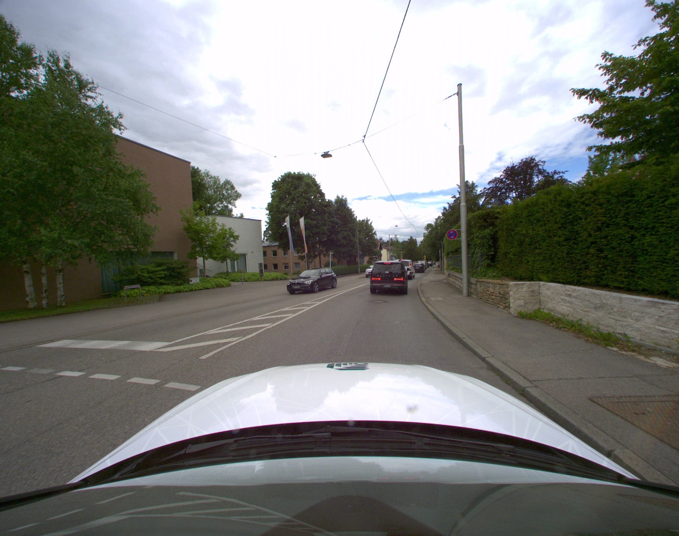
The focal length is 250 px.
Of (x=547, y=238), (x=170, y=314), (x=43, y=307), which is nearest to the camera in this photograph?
(x=547, y=238)

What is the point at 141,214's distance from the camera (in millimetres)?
11805

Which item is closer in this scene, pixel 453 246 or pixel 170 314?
pixel 170 314

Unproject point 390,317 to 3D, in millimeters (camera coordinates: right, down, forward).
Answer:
(1385, 1484, 7514)

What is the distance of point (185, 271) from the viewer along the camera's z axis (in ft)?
56.4

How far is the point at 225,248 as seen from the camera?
28870 mm

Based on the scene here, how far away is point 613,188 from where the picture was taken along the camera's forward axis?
4938mm

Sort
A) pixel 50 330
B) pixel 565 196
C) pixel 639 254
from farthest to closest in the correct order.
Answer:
1. pixel 50 330
2. pixel 565 196
3. pixel 639 254

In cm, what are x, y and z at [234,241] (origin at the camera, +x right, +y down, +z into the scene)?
(-1150, -253, 2657)

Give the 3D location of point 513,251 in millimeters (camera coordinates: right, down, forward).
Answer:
(5378, -482, 8100)

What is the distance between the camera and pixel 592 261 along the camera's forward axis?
17.6 ft

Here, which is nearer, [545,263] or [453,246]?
[545,263]

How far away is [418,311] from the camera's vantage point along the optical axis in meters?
8.40

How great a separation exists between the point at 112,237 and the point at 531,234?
49.4ft

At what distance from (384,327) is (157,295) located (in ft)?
48.9

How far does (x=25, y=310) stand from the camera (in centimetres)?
1056

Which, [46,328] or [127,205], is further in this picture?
[127,205]

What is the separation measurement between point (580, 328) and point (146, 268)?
19.6 metres

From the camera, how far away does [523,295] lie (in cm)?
678

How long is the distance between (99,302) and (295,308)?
36.3 feet

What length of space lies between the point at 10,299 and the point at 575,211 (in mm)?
21908

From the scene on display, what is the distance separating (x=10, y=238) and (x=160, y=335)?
25.6 feet

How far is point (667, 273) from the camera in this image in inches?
158
